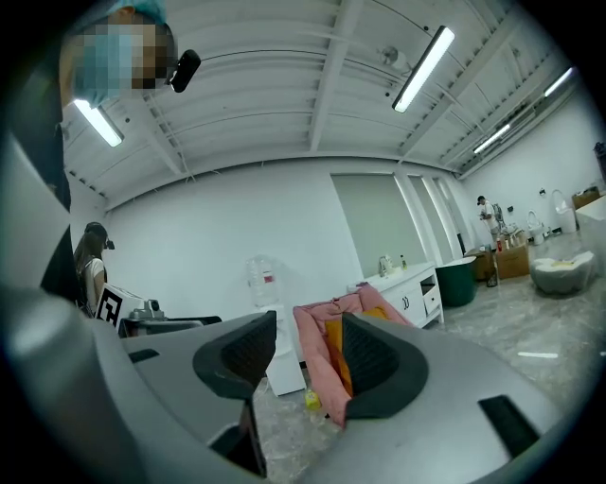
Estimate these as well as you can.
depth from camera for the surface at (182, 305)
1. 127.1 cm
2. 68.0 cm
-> 1.
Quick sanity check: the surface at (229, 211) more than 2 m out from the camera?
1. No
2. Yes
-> 1.
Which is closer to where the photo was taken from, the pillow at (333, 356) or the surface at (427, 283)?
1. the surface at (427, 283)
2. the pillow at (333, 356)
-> 2.
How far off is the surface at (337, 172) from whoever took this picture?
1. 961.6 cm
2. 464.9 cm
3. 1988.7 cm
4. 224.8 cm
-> 4.
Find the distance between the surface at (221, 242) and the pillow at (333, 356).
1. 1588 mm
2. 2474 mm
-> 1.
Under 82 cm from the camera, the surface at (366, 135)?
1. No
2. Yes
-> 1.
